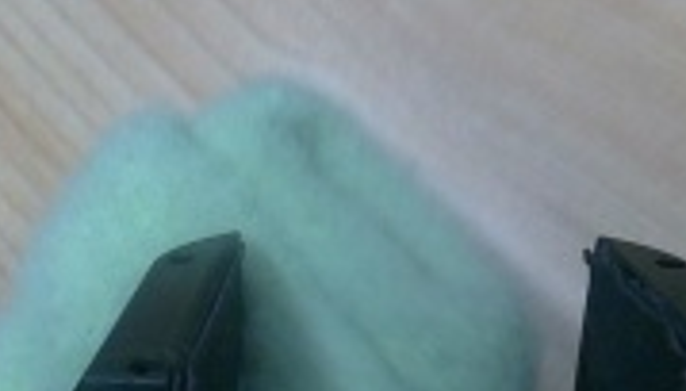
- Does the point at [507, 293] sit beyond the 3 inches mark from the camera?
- Yes
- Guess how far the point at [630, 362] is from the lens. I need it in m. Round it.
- 0.09 metres
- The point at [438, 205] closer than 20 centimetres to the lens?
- Yes
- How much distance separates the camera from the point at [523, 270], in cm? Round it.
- 14 centimetres
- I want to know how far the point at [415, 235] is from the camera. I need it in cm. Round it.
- 13 centimetres
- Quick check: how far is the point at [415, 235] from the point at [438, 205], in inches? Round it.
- 1 inch
